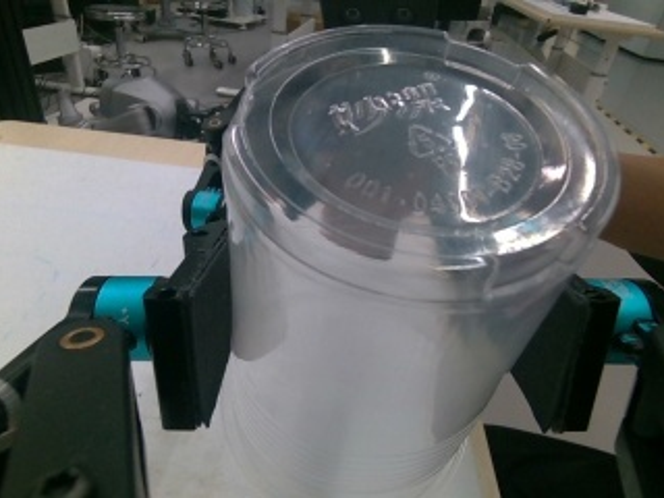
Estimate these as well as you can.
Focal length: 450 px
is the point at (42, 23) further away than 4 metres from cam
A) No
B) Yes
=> A) No
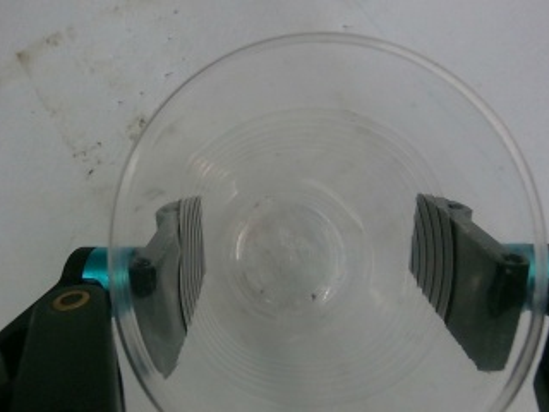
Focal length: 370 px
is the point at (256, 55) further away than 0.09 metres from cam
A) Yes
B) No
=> A) Yes
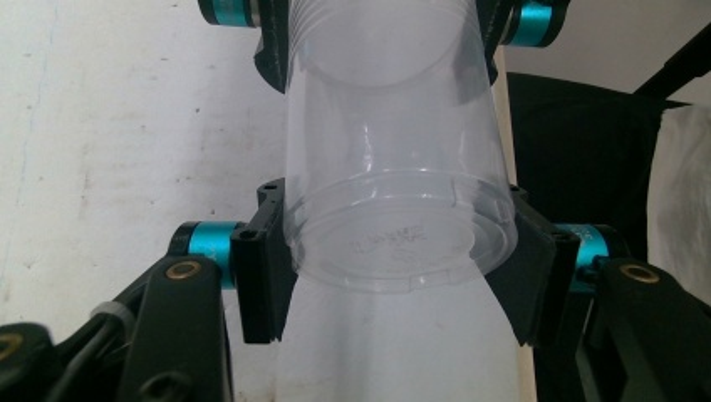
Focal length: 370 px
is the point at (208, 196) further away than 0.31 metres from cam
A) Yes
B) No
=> B) No
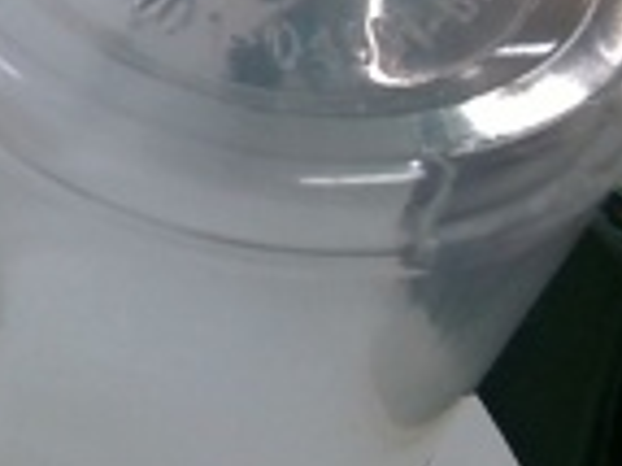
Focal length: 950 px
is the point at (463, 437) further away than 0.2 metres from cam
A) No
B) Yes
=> B) Yes
